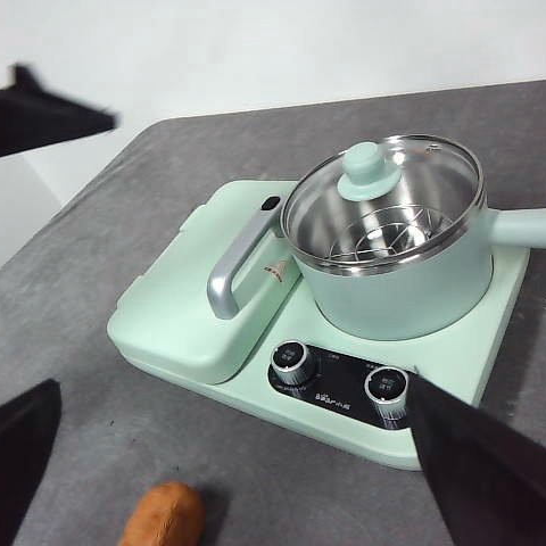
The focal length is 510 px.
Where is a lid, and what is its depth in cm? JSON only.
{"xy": [387, 204], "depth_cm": 42.3}
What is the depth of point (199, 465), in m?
0.471
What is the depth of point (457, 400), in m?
0.107
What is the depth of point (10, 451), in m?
0.099
